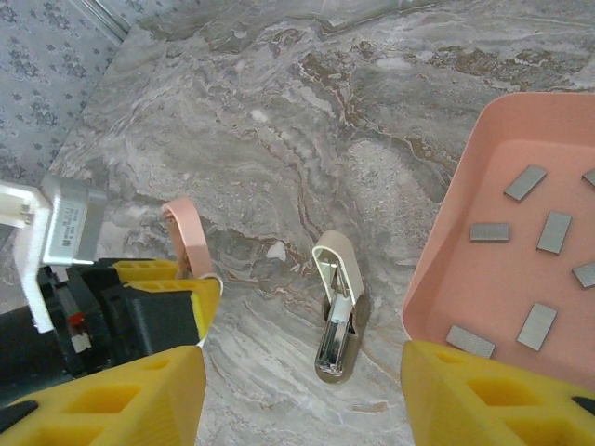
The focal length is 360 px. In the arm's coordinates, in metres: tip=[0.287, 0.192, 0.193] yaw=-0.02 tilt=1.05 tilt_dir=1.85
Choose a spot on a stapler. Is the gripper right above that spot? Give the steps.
Stapler: pixel (346, 308)
Where the gripper would land: (429, 403)
Error right in the picture ≈ -0.041 m
Error up in the picture ≈ 0.061 m
Picture right, in the arm's axes = (cos(yaw), sin(yaw)) = (cos(-0.02), sin(-0.02)) = (1.000, -0.020)
Picture up, in the arm's axes = (-sin(yaw), cos(yaw)) = (0.020, 1.000)
Move = error right × picture right + error up × picture up = -0.041 × (1.000, -0.020) + 0.061 × (0.020, 1.000) = (-0.040, 0.062) m
Goal = tip + move = (0.287, 0.192) + (-0.040, 0.062) = (0.247, 0.254) m
Distance to move = √((-0.040)² + 0.062²) = 0.074 m
Lined up (within 0.02 m)? 0.074 ≥ 0.02, so no
